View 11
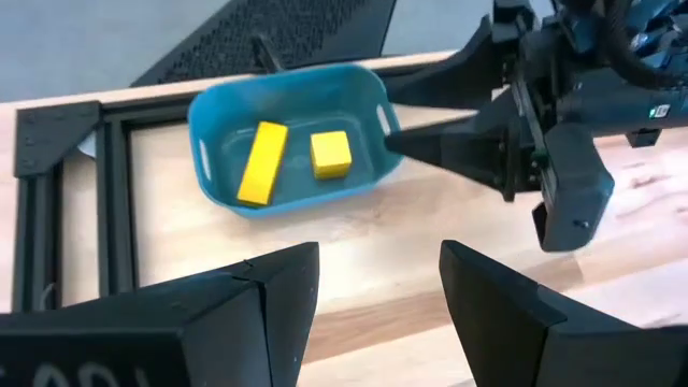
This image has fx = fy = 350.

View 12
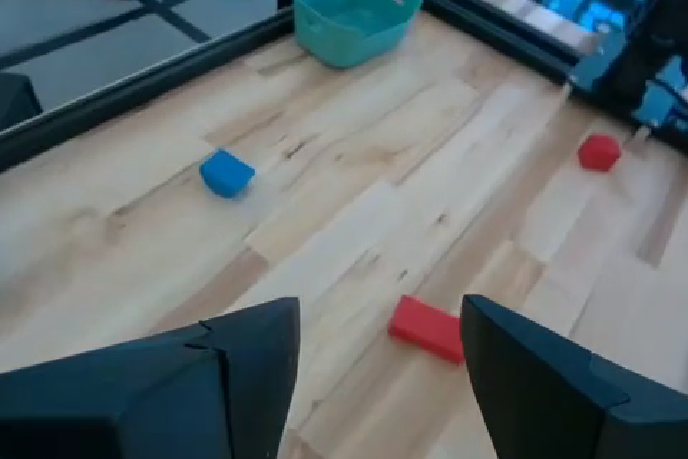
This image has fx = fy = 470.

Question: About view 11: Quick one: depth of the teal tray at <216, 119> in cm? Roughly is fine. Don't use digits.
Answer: thirty centimetres

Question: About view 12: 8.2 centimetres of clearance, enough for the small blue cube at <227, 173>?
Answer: yes

